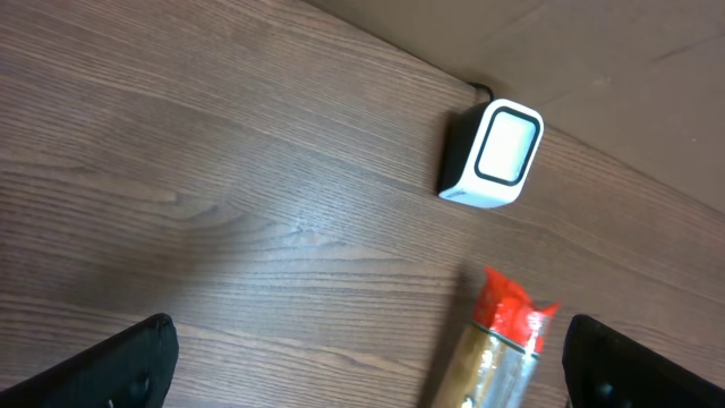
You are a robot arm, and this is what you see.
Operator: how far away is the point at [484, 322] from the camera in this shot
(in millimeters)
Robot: Estimated at 450 millimeters.
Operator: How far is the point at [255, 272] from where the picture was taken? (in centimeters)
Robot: Estimated at 39.5 centimeters.
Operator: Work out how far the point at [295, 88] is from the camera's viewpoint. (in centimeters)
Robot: Around 42.0 centimeters.
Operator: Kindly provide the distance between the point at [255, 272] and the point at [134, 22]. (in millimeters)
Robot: Close to 280 millimeters.
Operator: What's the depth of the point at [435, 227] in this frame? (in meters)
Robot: Estimated at 0.481 meters.
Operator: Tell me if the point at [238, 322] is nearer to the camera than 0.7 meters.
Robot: Yes
